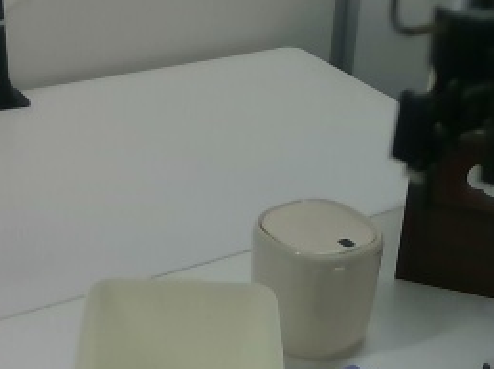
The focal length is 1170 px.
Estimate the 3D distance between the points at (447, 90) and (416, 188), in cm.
8.5
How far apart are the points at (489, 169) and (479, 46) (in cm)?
15.0
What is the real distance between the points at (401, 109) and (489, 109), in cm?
8.4
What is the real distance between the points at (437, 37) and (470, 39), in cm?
3.1
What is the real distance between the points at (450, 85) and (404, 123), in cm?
4.9
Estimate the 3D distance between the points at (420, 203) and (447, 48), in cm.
13.3
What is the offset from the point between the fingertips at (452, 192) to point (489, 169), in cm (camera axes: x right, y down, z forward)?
3.5, -2.3, 1.8
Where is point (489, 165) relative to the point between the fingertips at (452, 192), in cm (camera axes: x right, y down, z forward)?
3.4, -2.6, 1.6
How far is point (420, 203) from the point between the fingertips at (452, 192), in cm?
5.0
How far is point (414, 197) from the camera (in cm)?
98.7
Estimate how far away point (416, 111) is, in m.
0.937
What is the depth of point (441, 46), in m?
0.939
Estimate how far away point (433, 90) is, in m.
0.960
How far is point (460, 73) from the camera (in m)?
0.937
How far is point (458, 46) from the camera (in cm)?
92.8
